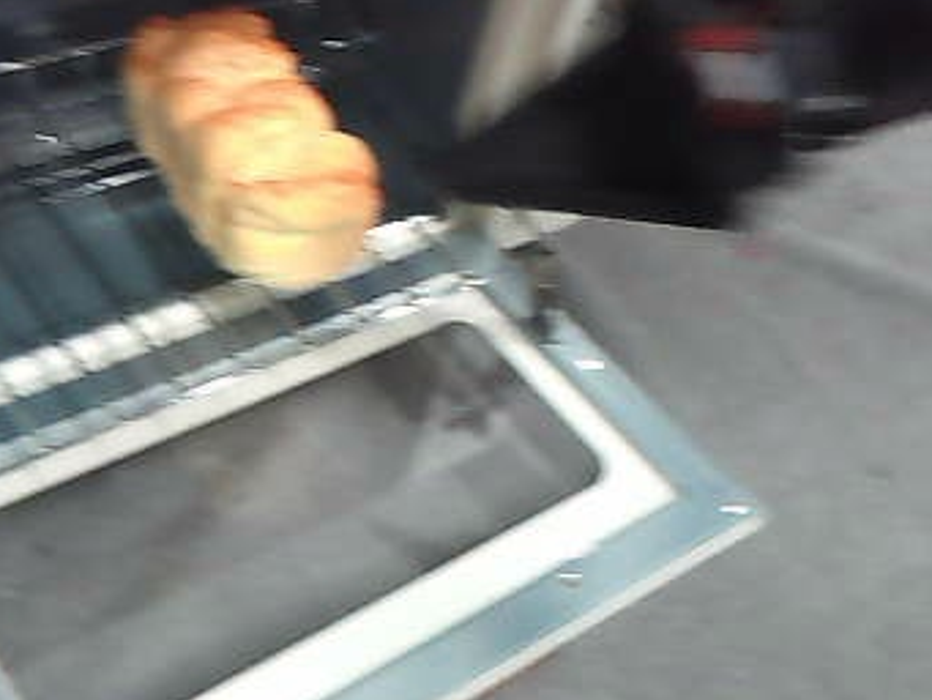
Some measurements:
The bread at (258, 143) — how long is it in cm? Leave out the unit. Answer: 11.7
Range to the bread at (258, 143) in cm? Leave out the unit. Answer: 40.0
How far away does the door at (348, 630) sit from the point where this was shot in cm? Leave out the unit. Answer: 38.2
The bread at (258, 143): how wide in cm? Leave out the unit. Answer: 6.2
